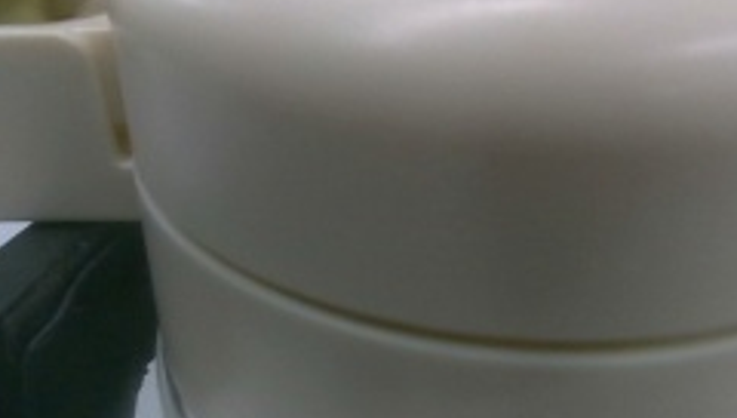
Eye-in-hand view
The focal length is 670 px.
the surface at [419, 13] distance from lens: 1.7 inches
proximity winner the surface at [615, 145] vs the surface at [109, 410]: The surface at [615, 145]
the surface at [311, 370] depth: 2.3 inches
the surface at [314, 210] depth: 2.0 inches
